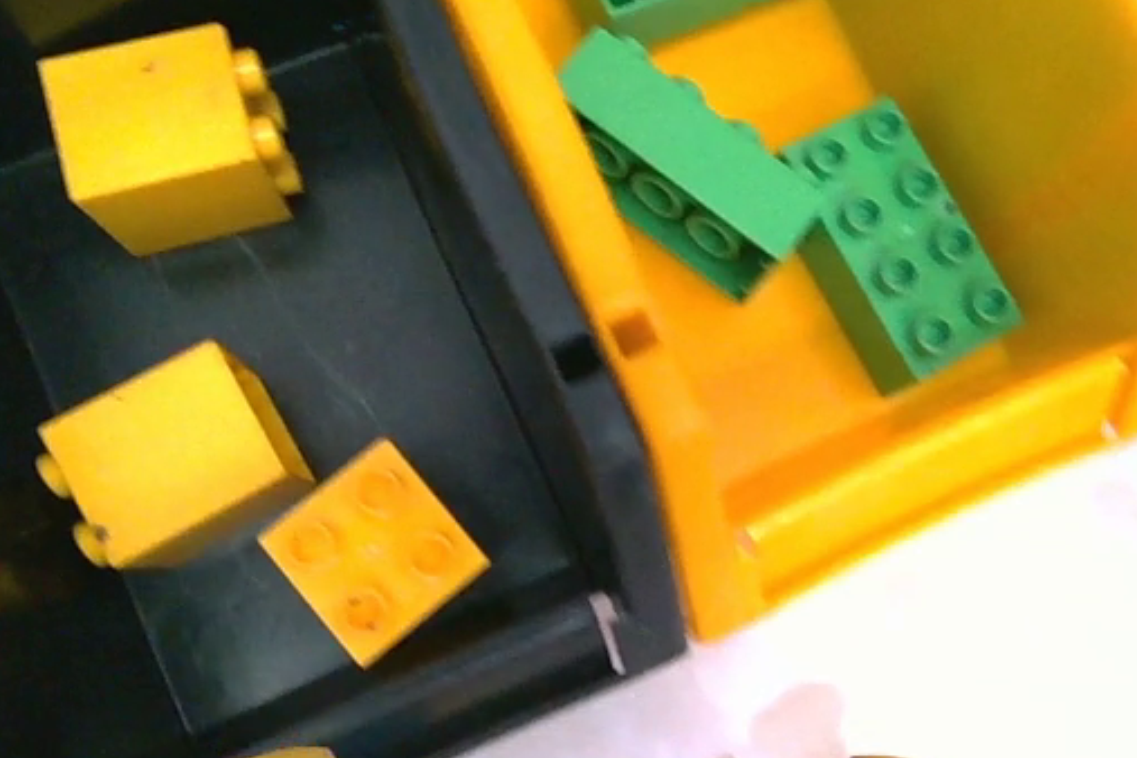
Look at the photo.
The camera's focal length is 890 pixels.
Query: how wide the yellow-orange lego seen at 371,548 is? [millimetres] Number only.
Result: 30
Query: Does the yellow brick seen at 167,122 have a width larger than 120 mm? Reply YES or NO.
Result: NO
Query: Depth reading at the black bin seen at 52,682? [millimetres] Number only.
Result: 158
